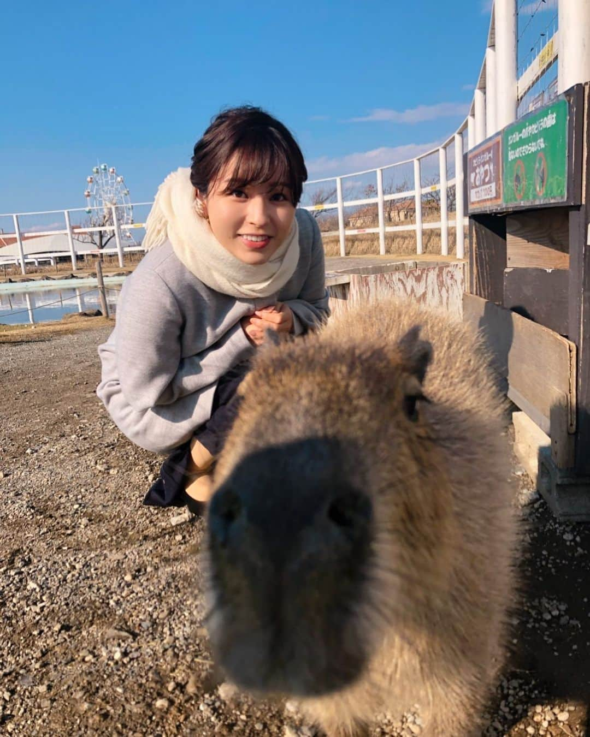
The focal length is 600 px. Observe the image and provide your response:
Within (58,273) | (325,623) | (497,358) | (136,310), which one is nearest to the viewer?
(325,623)

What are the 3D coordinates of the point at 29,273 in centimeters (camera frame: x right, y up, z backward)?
(-1267, 455, -2847)

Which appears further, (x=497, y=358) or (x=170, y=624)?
(x=497, y=358)

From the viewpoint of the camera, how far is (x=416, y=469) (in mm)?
1348

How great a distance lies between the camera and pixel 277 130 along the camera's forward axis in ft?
7.93

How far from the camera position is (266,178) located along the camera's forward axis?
2.34 m

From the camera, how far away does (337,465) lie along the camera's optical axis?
1.10 metres

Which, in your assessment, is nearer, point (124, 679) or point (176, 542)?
point (124, 679)

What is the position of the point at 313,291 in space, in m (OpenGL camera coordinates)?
(0.10, 0.41, -3.13)

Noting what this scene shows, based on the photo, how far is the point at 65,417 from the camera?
5.43m

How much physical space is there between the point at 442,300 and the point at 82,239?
109 feet

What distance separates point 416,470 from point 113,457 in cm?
346

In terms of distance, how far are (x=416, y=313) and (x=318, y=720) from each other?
174 cm

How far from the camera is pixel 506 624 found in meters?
2.10

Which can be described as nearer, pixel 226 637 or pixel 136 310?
pixel 226 637

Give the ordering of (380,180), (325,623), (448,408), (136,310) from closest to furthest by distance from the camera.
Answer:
1. (325,623)
2. (448,408)
3. (136,310)
4. (380,180)

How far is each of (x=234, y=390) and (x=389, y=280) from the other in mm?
3089

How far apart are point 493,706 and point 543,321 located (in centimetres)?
235

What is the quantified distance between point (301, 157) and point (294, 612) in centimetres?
198

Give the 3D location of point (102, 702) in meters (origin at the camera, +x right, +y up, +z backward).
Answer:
(-0.67, -1.17, -2.09)

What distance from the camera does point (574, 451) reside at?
2.70 m

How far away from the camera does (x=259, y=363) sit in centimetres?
164

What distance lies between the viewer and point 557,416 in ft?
9.02
